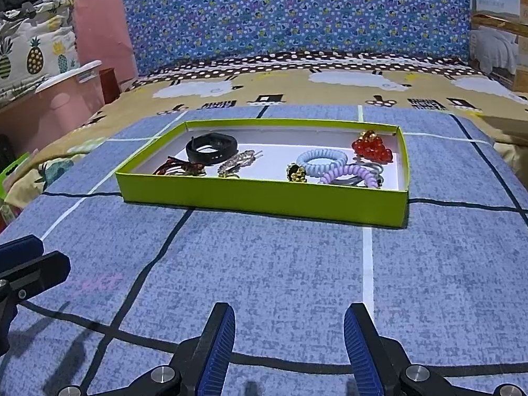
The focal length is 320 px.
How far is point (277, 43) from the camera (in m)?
1.32
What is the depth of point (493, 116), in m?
0.69
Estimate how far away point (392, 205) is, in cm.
23.6
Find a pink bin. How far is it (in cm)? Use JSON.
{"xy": [66, 100], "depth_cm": 89.7}
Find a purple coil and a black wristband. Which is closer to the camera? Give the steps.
Purple coil: at (352, 169), depth: about 28.3 cm
Black wristband: at (224, 145), depth: about 37.9 cm
Compare the depths: 28.3 < 37.9
Answer: purple coil
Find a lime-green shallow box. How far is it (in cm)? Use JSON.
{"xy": [261, 188], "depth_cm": 25.7}
